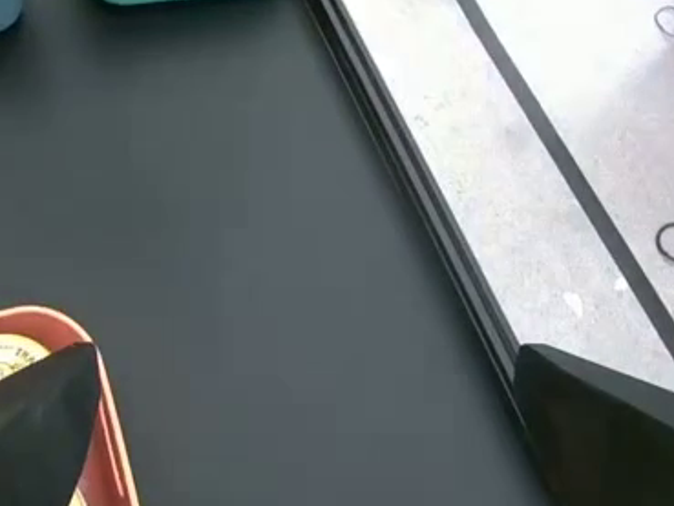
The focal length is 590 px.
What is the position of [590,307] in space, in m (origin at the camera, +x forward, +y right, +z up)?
(1.608, 0.637, -0.142)

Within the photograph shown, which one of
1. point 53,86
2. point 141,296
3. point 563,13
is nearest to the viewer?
point 141,296

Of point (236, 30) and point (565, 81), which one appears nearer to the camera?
point (236, 30)

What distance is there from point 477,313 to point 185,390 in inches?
8.18

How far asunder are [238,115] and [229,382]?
0.206m

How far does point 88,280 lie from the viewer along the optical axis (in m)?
0.356

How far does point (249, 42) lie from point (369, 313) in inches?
9.64

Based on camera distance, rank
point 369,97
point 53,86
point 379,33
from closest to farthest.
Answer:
point 53,86 < point 369,97 < point 379,33

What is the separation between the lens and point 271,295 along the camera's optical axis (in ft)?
1.295

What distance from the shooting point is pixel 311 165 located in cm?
45.2

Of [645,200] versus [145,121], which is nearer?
[145,121]

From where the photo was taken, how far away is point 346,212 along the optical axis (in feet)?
1.457

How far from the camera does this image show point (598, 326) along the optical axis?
1588 mm

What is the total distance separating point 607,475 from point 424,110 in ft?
5.650

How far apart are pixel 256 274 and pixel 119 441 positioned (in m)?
0.167

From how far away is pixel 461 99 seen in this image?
5.938 ft

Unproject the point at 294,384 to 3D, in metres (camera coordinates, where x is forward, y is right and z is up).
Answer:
(0.374, -0.028, -0.084)

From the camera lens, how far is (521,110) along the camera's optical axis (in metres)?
1.871

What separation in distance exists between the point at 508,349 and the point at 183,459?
0.227m

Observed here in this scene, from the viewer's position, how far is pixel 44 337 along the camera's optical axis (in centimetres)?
27.1

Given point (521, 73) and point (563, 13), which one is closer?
point (521, 73)

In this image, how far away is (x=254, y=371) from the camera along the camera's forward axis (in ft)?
1.209

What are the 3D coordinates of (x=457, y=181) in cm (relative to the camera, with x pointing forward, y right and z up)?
(165.8, 31.5, 19.0)
